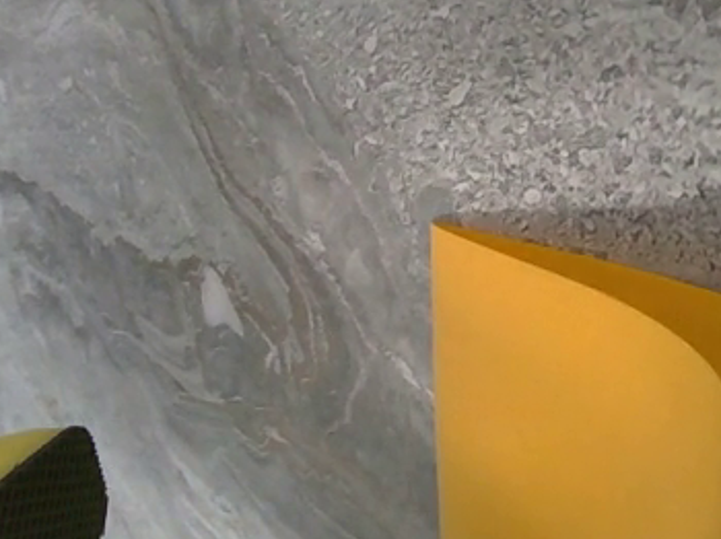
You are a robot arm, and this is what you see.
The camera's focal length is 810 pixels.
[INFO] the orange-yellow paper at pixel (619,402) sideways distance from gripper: 2.5 cm right
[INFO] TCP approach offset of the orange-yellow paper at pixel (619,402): 1.8 cm
